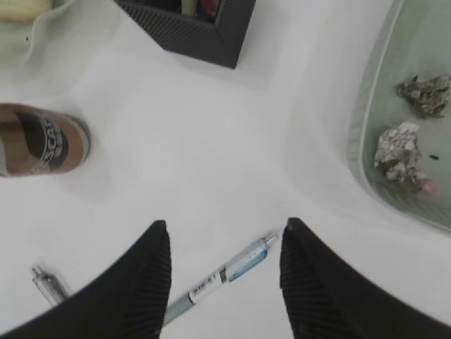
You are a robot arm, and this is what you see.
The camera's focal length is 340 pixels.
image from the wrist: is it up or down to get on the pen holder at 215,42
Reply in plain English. In my own camera frame, to point at the pen holder at 215,42 I have to go up.
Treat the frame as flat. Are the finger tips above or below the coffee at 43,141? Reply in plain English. In the frame, the finger tips are below the coffee at 43,141.
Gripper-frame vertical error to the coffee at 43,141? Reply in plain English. The gripper's vertical error to the coffee at 43,141, expressed in its own frame, is 0.025m down.
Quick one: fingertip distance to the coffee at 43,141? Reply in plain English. The distance from the fingertips to the coffee at 43,141 is 0.199m.
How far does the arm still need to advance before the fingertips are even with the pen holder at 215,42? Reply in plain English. Looking down the gripper's axis, the fingertips are behind the pen holder at 215,42 by 0.151m.
